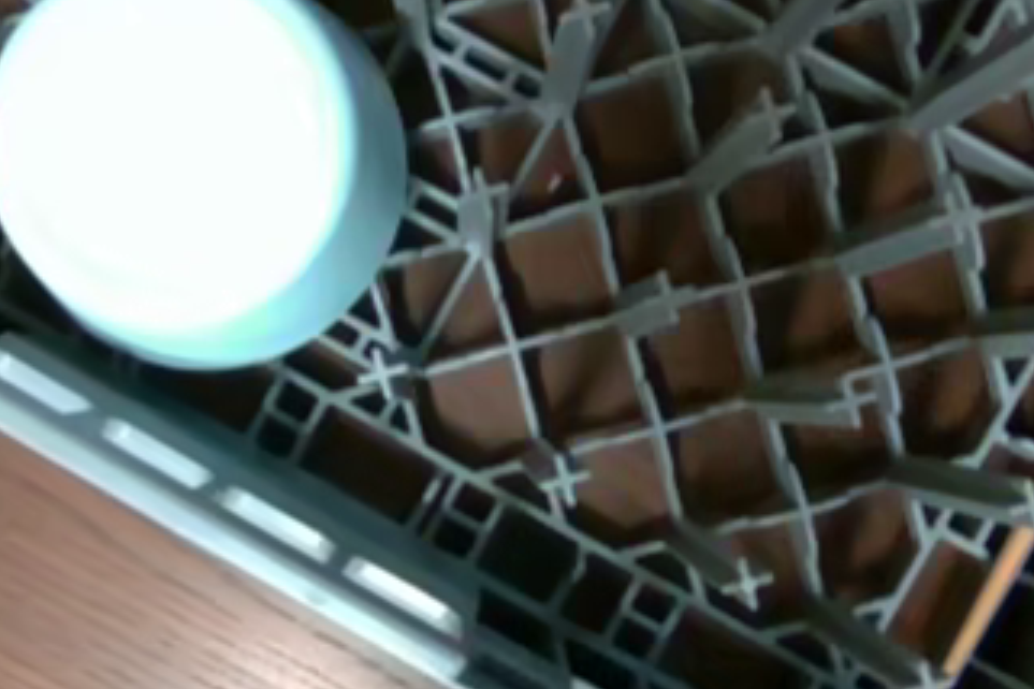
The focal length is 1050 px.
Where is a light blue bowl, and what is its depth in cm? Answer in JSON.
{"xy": [191, 152], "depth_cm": 26.5}
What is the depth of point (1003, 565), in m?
0.34
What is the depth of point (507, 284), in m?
0.35
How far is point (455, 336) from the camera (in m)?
0.35
